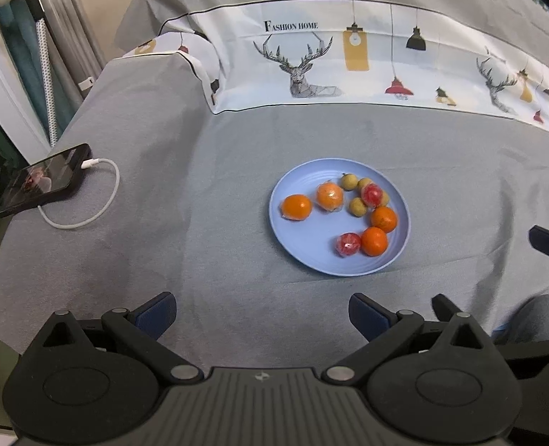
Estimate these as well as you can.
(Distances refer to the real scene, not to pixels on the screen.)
[INFO] Distance (the point at 430,142, the point at 480,134): 19 centimetres
[INFO] depth margin the point at 431,221 over the point at 134,150: 7 centimetres
[INFO] nearest to cam (the point at 155,179|the point at 93,325): The point at 93,325
[INFO] d(the point at 155,179, the point at 431,221): 40 centimetres
